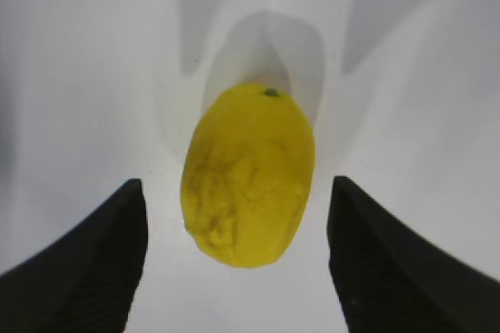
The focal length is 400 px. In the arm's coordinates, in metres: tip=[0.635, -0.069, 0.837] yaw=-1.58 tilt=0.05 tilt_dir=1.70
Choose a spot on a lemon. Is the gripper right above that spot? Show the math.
Lemon: pixel (250, 178)
Going straight down, the gripper lands at: (236, 190)
Offset right in the image ≈ 0.004 m
Offset up in the image ≈ 0.004 m
Image right, in the arm's axes = (cos(yaw), sin(yaw)) = (cos(-1.58), sin(-1.58)) = (-0.009, -1.000)
Image up, in the arm's axes = (-sin(yaw), cos(yaw)) = (1.000, -0.009)
Move = offset right * image right + offset up * image up = 0.004 * (-0.009, -1.000) + 0.004 * (1.000, -0.009) = (0.004, -0.004) m
Goal = tip + move = (0.635, -0.069) + (0.004, -0.004) = (0.639, -0.073) m
Distance to move = sqrt(0.004^2 + (-0.004)^2) = 0.006 m
Lined up (within 0.02 m)? 0.006 < 0.02, so yes
